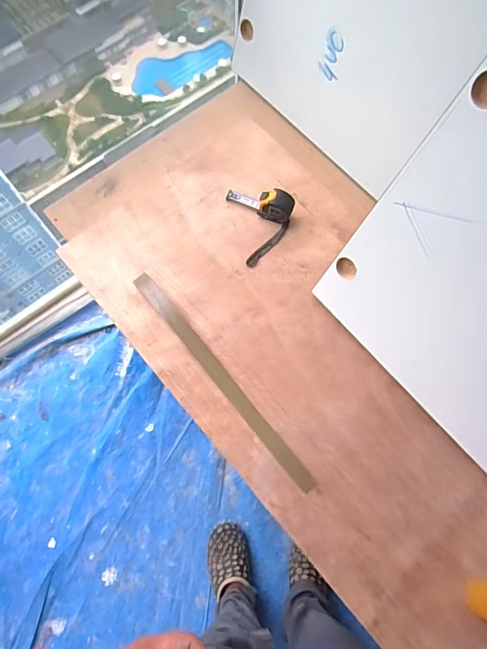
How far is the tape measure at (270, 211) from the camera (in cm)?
76.2
